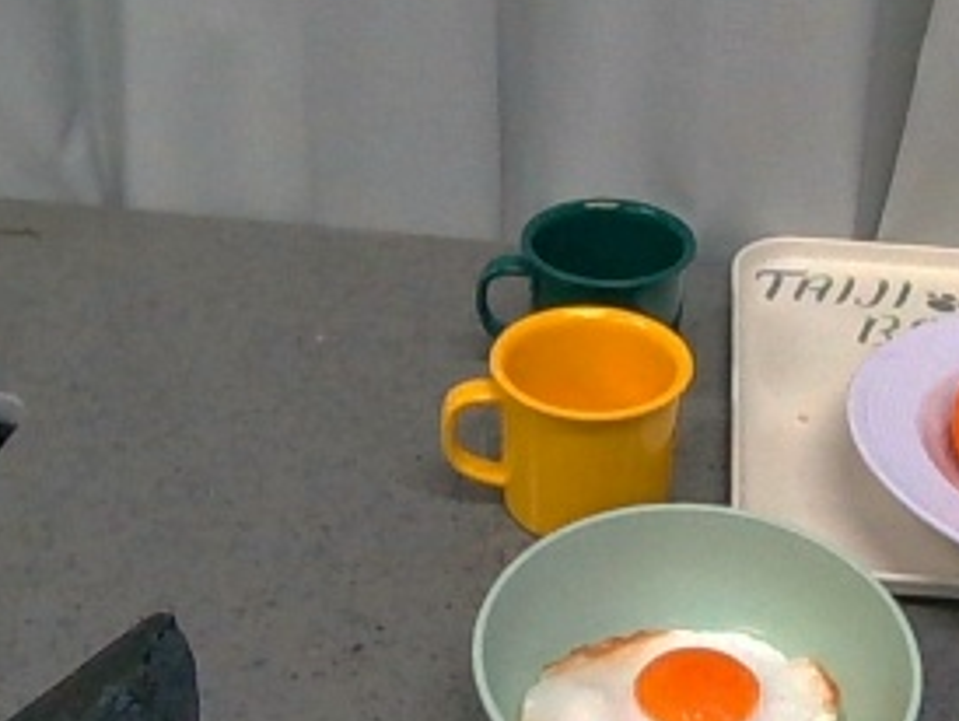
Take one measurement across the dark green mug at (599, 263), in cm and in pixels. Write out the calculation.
True size ≈ 9.2 cm
Endpoints: (485, 270), (695, 258)
Size in the image = √((695 - 485)² + (270 - 258)²) = 210 px
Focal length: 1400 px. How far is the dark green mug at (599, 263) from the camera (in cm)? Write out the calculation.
Distance from the camera = focal length · true size / size in the image = 1400 · 9.2 / 210 = 61.3 cm
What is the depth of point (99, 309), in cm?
68.5
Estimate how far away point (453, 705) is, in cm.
47.2
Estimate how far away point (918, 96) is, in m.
0.686
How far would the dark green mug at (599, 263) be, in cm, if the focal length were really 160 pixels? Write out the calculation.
Distance from the camera = focal length · true size / size in the image = 160 · 9.2 / 210 = 7.0 cm
